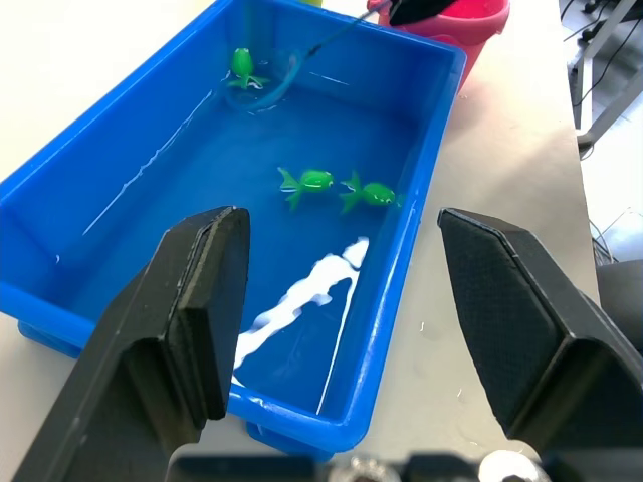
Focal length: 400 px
Q1. Which of the spot at (x=340, y=27) and the spot at (x=345, y=290) is at the greater distance from the camera?
A1. spot at (x=340, y=27)

Q2. Say which is nearer to the lens: the spot at (x=146, y=190) or the spot at (x=398, y=300).
A2. spot at (x=398, y=300)

Q3. Estimate how far from the lens the spot at (x=347, y=444) is. Use mm.
A3. 120

Q4. distance from camera to the spot at (x=456, y=295)? Use mm.
A4. 86

